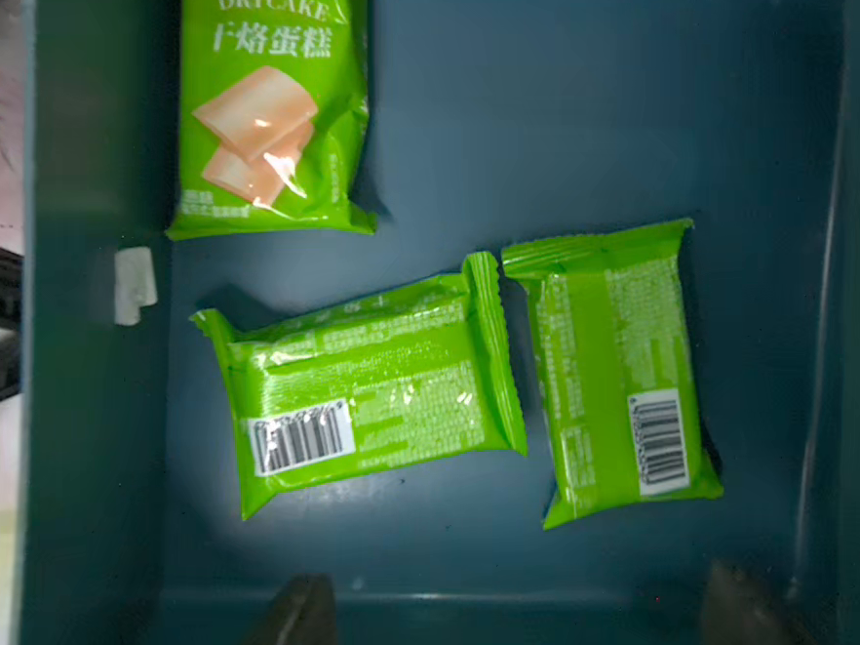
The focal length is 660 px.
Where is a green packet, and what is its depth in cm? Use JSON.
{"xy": [273, 7], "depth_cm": 16.5}
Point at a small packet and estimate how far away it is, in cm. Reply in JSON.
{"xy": [377, 384], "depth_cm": 17.1}
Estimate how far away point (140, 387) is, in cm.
16.3
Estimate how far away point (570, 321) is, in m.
0.178
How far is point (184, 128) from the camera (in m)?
0.162
